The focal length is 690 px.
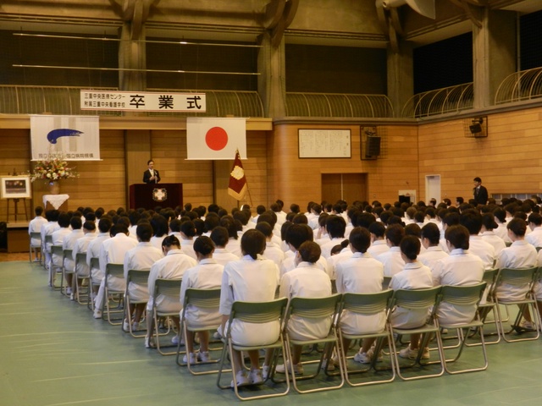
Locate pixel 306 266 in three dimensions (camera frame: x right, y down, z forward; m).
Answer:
(0.35, 0.63, 6.88)

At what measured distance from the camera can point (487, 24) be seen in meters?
23.3

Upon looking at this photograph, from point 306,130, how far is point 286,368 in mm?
18829

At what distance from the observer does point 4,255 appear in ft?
64.3

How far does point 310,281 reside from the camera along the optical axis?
680 centimetres

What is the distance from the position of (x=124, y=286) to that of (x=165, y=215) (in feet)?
10.1

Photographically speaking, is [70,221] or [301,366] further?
[70,221]

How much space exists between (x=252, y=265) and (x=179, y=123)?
17818 millimetres

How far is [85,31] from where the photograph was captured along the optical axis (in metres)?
25.0

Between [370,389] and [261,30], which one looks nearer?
[370,389]

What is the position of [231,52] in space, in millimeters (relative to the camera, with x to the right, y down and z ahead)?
(-1553, -5928, 27062)

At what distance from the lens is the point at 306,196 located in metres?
25.1

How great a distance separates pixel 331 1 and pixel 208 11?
195 inches

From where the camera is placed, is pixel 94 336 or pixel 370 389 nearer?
pixel 370 389

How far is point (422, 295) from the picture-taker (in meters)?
7.06

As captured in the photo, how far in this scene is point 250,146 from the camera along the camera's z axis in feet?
86.4

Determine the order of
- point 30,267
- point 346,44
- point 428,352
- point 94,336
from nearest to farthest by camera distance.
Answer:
point 428,352 < point 94,336 < point 30,267 < point 346,44

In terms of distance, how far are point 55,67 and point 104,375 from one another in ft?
58.7

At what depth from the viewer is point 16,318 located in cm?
1069

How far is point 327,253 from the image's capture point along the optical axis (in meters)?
9.50

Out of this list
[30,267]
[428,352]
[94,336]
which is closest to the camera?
[428,352]

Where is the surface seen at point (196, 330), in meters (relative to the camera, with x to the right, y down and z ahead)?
(-0.79, 1.37, 7.36)

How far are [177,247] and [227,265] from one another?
1.75 meters
